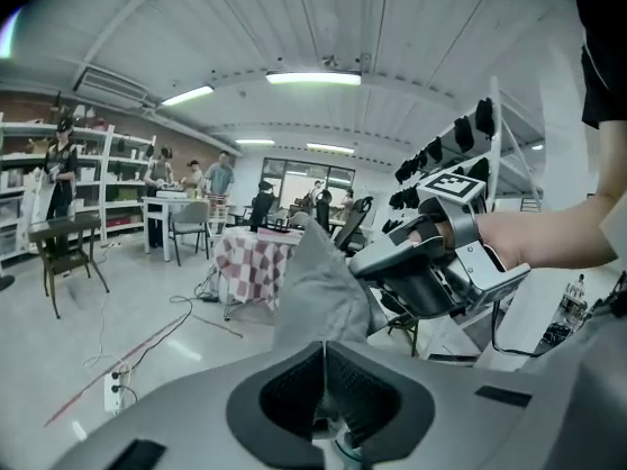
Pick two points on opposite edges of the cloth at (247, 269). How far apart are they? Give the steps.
Real size ≈ 34.6 cm
Opposite edges: (238, 300), (257, 240)
Apparent size = sqrt((257 - 238)^2 + (300 - 240)^2) = 63 px
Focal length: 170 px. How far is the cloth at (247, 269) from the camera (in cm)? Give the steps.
Depth = focal length * real size / apparent size = 170 * 34.6 / 63 = 93.4 cm
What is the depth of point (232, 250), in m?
0.92
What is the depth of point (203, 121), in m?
3.08
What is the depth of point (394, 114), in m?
2.30
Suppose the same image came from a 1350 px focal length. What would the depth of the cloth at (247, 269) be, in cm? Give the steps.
Depth = focal length * real size / apparent size = 1350 * 34.6 / 63 = 741.4 cm
